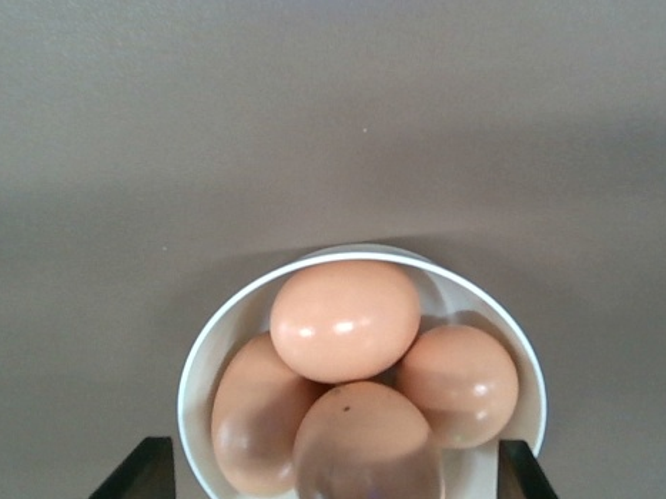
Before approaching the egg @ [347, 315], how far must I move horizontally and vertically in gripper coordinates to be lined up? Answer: Move the gripper 0.1 inches right and 1.5 inches up.
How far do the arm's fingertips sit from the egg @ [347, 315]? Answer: That's about 1.6 inches.
